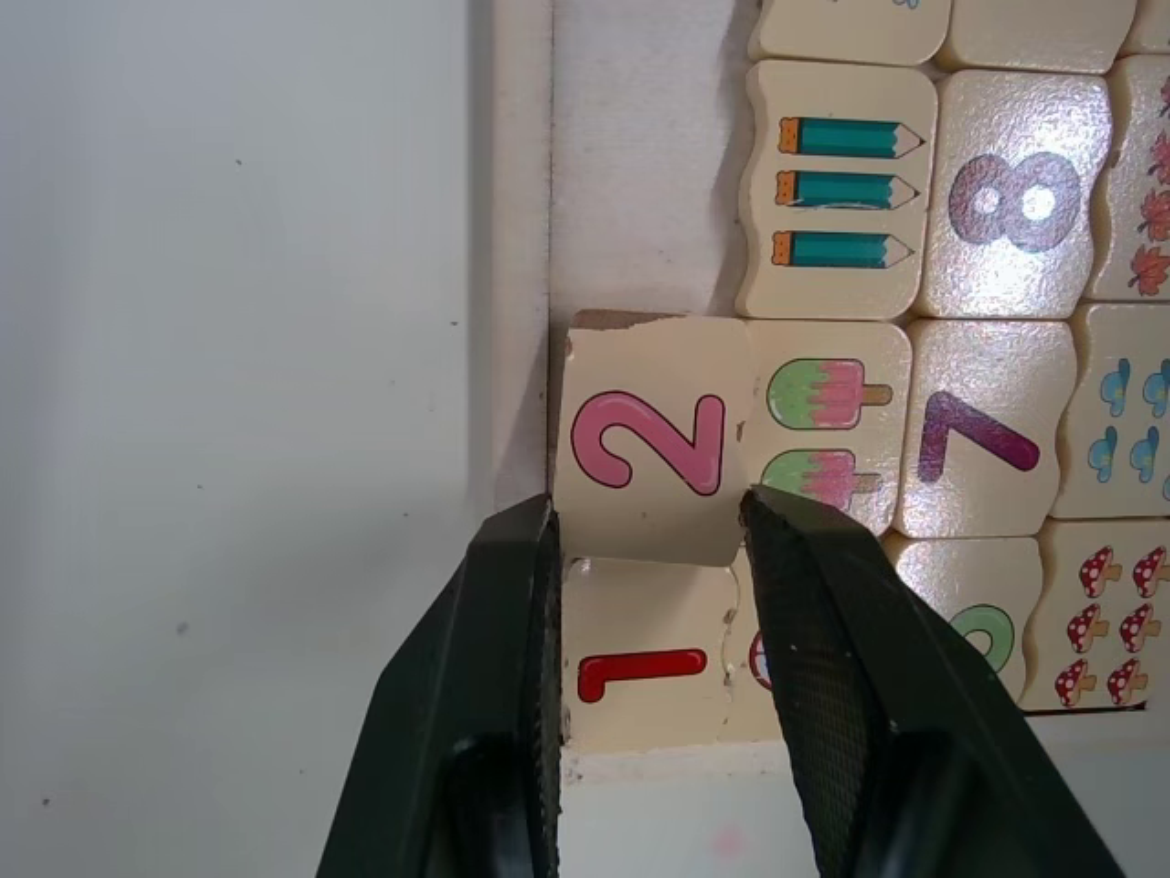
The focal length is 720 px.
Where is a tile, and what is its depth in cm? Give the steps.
Position in the image: (1021, 136)
Opposite edges: (1002, 317), (1029, 74)
Span in pixels = √((1029 - 1002)² + (317 - 74)²) = 244 px
Physical span ≈ 3.5 cm
Depth = focal length × physical span / span in pixels = 720 × 3.5 / 244 = 10.3 cm
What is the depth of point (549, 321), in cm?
10.5
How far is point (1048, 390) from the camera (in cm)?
11.4
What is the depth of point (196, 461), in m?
0.105
